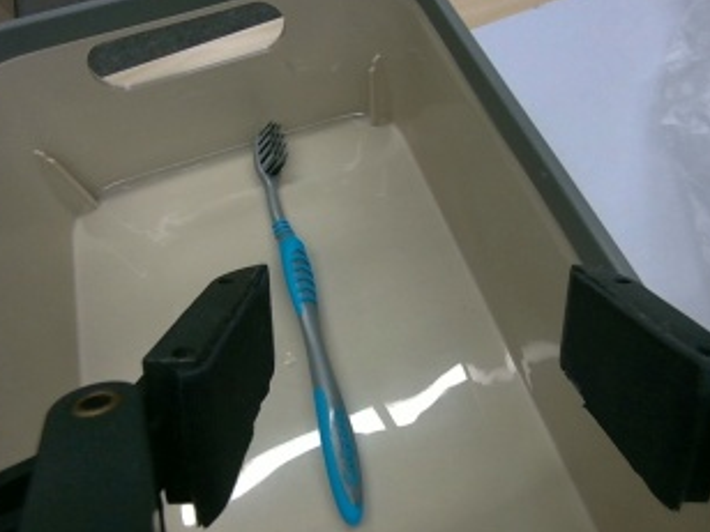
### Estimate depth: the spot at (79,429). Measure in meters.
0.059m

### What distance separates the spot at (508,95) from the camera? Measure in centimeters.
15.4cm

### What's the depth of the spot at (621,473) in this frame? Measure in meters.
0.145m

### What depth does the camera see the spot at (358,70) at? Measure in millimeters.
242mm

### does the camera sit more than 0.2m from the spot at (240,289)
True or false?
False

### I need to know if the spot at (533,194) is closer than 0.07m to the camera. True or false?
False

